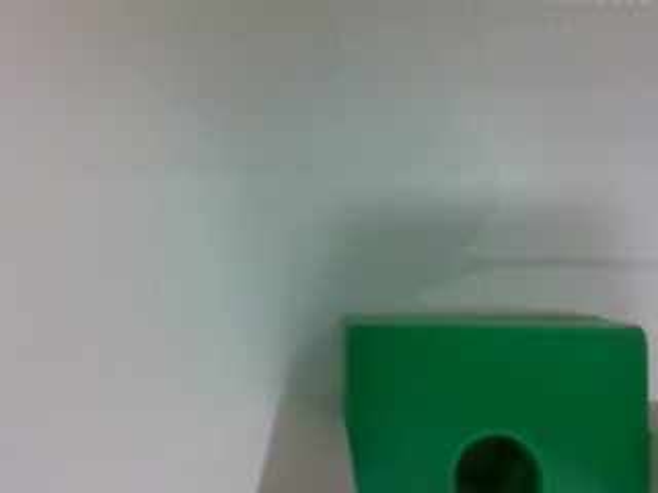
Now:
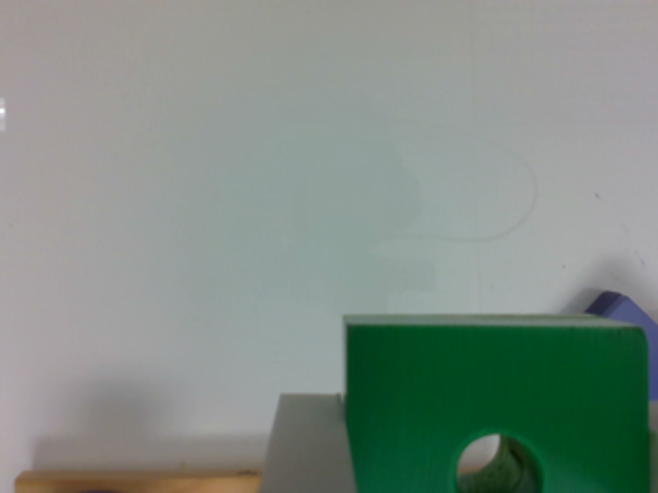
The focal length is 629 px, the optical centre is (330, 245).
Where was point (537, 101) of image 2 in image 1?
out of view
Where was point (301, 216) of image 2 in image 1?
[247, 198]
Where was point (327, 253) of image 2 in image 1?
[313, 291]
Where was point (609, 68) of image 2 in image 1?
out of view
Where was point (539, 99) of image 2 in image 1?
out of view
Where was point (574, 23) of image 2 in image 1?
out of view
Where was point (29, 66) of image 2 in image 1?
out of view
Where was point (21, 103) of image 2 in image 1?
out of view
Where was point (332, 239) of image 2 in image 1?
[323, 255]
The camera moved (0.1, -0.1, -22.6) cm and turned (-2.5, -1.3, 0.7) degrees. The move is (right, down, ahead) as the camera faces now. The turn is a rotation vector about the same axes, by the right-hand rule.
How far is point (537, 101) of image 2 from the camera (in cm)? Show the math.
Match in image 1: out of view, so can't triangulate
Depth ≈ 37.8 cm
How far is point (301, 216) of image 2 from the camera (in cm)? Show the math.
Match in image 1: (247, 198)
Lens distortion: small
With the camera's turn undone = (247, 198) rotated by (2.5, 1.3, -0.7) degrees = (260, 171)
Disparity in y = 171 - 216 = -45 px
Pixels from centre = 171 - 245 = -74 px
Depth = (focal length × move down - pixels from centre × move ahead) / disparity = (629 × (-0.1) - (-74) × (-22.6)) / (-45) = (-62.9 - 1672.4) / (-45) = -1735.3 / (-45) = 38.6 cm
